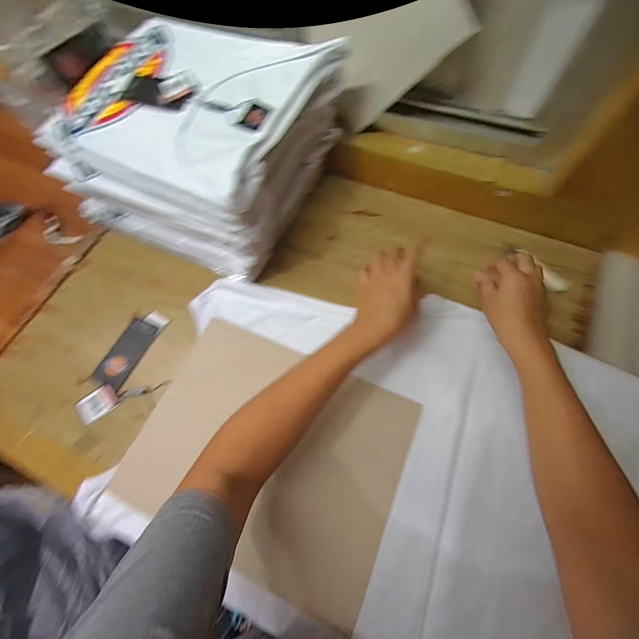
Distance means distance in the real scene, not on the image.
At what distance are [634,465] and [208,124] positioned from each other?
67.0cm

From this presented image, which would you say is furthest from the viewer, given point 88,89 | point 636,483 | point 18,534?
point 18,534

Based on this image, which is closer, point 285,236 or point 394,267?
point 394,267

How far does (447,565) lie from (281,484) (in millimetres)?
199

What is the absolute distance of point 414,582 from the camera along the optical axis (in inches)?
12.48

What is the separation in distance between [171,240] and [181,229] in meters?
0.049

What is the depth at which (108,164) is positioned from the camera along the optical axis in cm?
38.8

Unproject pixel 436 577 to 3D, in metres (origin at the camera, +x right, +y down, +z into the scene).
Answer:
(0.125, 0.276, 0.317)

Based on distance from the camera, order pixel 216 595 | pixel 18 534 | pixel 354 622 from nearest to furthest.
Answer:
pixel 216 595 < pixel 354 622 < pixel 18 534

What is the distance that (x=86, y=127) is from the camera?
15.55 inches

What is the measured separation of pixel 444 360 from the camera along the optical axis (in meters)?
0.392

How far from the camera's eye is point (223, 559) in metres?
0.202

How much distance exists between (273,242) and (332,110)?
0.707 ft

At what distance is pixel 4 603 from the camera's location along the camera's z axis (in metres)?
0.423

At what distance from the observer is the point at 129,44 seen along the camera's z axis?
0.440m

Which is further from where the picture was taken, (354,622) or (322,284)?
(322,284)

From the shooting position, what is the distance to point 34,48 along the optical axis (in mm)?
405

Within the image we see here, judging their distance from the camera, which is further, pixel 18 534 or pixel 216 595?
pixel 18 534

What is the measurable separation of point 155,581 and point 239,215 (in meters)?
0.305

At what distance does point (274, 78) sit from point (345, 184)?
18.7cm

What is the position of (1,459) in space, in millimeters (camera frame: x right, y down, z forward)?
(-418, 184, 389)

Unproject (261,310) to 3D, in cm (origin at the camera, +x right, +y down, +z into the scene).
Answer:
(-8.9, -1.3, 45.2)

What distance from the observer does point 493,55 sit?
1.190ft
